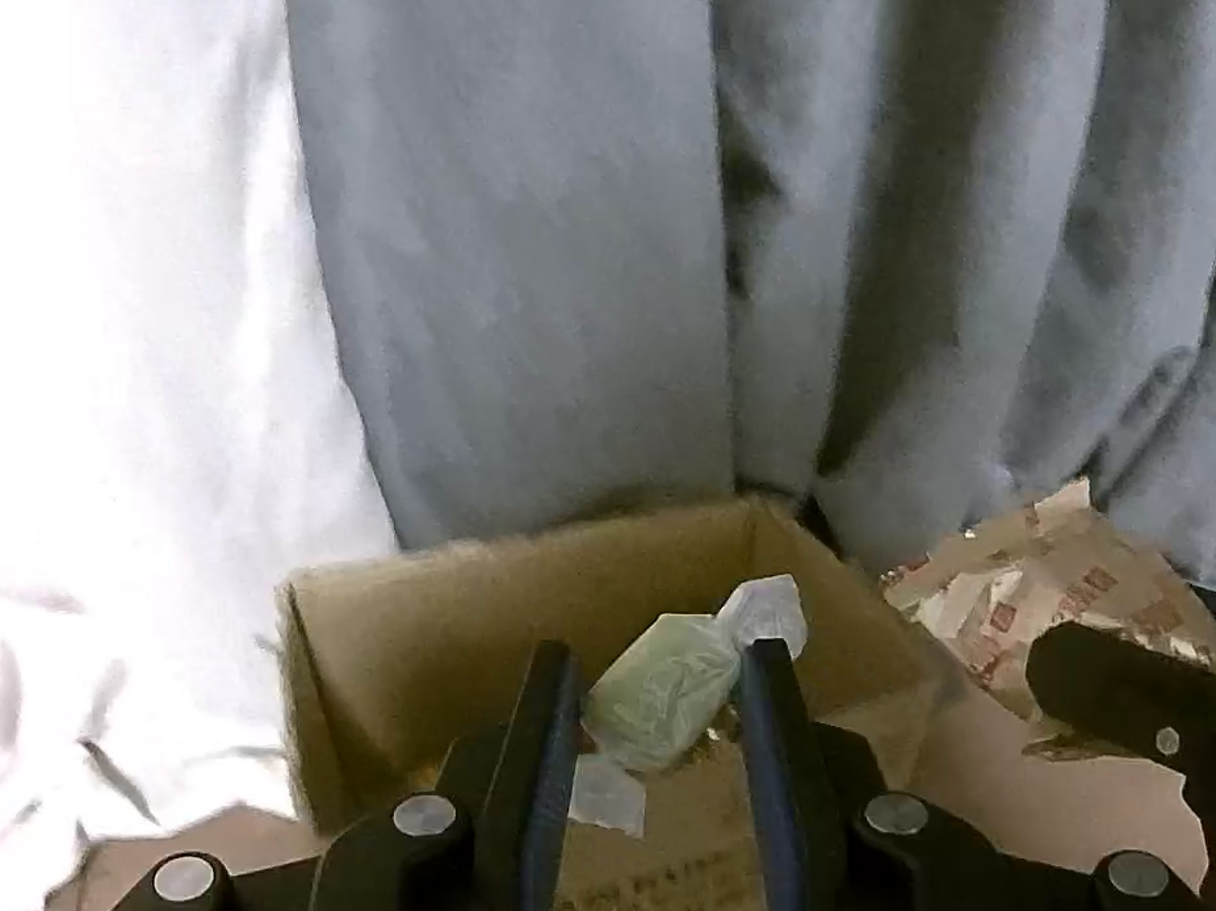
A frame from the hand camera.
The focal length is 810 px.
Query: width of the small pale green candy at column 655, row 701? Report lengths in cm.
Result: Roughly 1.8 centimeters.
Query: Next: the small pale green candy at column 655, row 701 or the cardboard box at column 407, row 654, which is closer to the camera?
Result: The small pale green candy.
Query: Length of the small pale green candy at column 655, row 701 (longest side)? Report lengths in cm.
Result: Roughly 2.7 centimeters.
